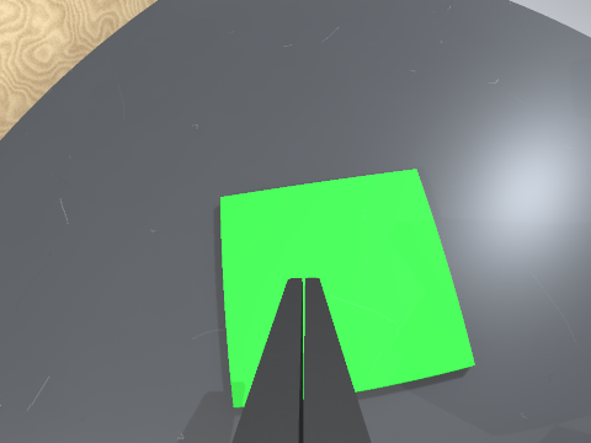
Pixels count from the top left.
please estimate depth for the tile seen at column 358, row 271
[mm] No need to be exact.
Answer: 153 millimeters
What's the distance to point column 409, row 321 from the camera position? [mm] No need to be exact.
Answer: 141 millimeters
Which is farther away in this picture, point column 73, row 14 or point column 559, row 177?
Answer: Point column 73, row 14
